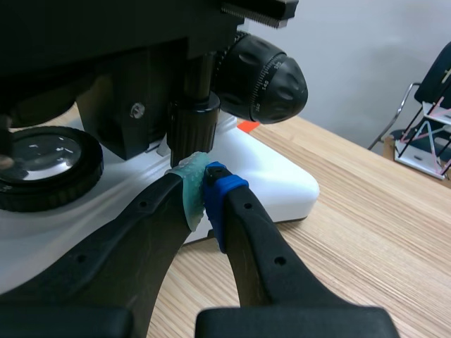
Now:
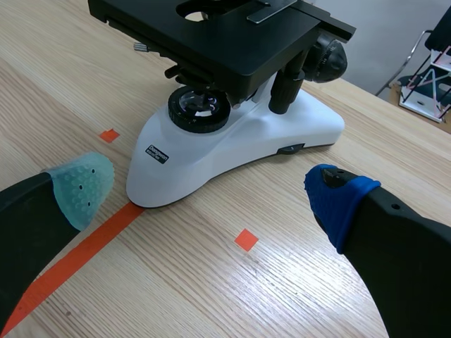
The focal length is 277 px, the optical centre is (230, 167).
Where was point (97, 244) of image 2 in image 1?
out of view
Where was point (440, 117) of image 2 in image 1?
[442, 174]
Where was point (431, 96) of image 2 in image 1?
[429, 151]
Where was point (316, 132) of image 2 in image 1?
[273, 200]
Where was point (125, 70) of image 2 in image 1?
hidden
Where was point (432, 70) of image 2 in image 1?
[427, 123]
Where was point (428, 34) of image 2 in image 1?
[417, 86]
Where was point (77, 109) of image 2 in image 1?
out of view
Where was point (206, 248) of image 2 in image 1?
out of view
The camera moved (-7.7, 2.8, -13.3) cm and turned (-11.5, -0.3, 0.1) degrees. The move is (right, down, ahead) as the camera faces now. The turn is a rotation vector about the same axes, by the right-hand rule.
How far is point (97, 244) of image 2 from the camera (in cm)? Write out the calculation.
In image 1: out of view, so can't triangulate
Estimated depth ≈ 26.4 cm
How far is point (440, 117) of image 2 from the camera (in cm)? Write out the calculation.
In image 1: (442, 174)
Lens distortion: too large to triangulate
Estimated depth ≈ 97.8 cm
